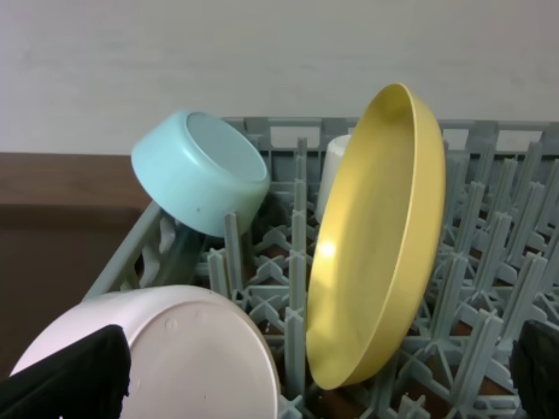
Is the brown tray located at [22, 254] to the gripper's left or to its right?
Left.

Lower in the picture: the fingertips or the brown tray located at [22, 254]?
The fingertips.

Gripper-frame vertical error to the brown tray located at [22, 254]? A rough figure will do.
Down by 0.13 m.

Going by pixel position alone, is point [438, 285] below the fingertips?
No.

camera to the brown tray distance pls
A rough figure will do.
0.39 m.

